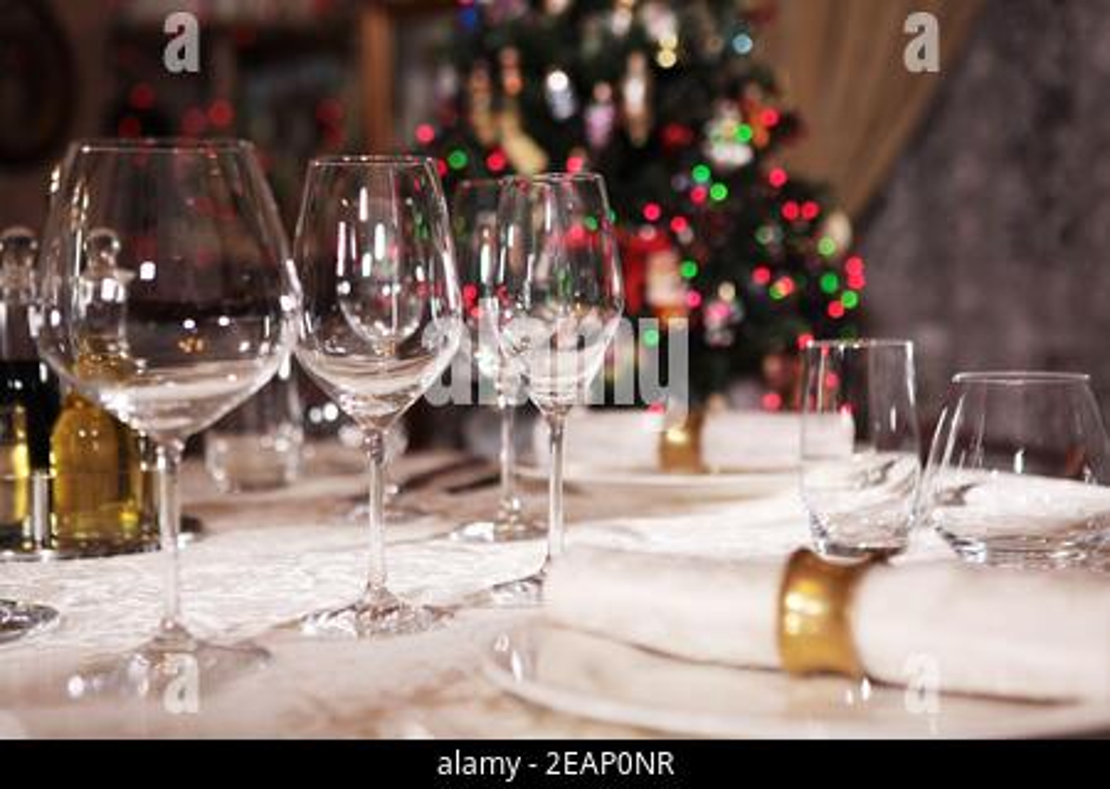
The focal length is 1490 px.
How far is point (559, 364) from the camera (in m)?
0.945
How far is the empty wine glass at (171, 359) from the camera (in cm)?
74.0
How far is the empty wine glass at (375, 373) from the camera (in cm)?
84.7
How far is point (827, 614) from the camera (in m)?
0.665
